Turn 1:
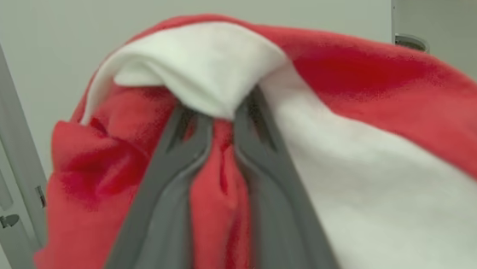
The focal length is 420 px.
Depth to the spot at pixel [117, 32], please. 58.1 centimeters
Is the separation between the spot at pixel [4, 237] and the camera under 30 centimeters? No
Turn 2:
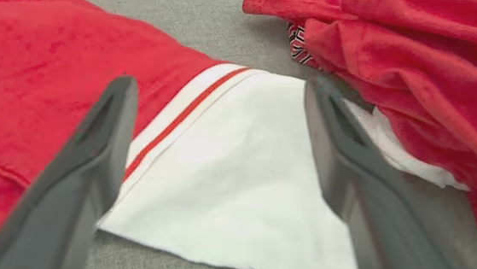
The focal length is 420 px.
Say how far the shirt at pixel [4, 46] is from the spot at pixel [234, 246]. 14.2 centimeters
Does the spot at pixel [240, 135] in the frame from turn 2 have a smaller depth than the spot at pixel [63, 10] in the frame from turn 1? Yes
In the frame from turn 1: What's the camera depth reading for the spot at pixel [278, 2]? 79.8 centimeters
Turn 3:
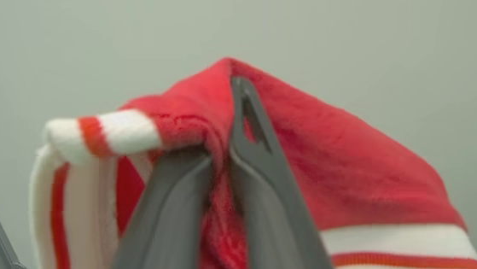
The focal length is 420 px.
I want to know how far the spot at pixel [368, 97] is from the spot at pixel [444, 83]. 7.9 centimeters
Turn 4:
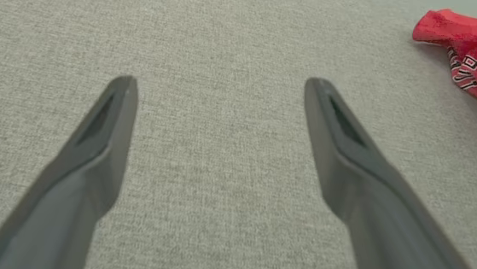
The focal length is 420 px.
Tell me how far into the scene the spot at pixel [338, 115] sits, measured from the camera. 9.4 centimeters
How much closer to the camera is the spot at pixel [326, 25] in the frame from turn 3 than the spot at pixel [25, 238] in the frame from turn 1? 12.5 centimeters
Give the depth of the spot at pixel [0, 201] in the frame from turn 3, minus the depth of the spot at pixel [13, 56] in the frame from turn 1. 24.1 centimeters
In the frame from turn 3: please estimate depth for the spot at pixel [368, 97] 49.3 centimeters
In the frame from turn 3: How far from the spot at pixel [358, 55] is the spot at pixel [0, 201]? 65.1 centimeters
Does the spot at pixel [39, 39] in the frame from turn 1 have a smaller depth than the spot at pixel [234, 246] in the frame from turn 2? No
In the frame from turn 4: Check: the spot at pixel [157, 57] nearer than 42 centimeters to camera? Yes
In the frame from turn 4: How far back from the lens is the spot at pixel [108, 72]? 22.4 centimeters
